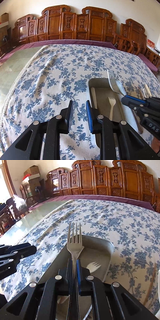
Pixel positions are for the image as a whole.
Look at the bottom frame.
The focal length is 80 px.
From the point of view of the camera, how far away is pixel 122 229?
301mm

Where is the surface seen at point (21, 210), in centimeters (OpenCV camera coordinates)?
(-124.0, -65.7, 136.7)

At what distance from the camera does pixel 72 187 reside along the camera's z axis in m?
1.274

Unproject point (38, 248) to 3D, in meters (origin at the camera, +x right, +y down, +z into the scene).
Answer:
(-0.167, 0.035, 0.301)

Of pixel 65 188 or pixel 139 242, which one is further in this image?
pixel 65 188

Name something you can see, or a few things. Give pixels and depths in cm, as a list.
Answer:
- grey tray (109, 252): 21.8 cm
- metal fork (74, 244): 14.6 cm

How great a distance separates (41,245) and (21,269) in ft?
0.426

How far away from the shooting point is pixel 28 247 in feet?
0.437

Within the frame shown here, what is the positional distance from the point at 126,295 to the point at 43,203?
1.642 metres

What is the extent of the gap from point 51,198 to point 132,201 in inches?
57.82

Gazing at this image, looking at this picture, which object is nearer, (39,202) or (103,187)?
(103,187)

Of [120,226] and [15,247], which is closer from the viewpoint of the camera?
[15,247]

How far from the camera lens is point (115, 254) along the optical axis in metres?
0.233

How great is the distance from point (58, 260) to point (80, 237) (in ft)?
0.302

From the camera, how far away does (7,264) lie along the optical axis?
0.069 m

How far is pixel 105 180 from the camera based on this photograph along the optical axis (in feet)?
3.114

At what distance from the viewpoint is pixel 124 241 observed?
0.861 ft

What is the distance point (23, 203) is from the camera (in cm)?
138.5
